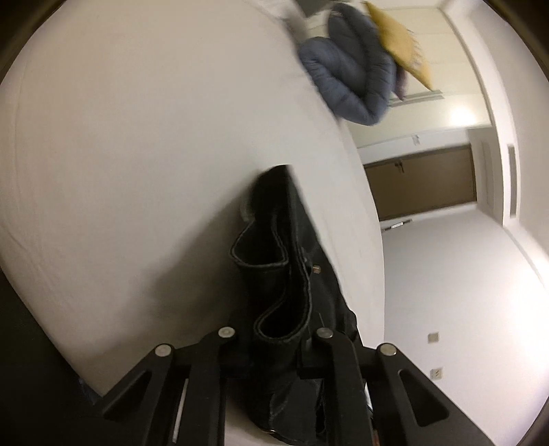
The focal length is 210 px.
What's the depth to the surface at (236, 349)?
It's roughly 7.5 cm from the lens.
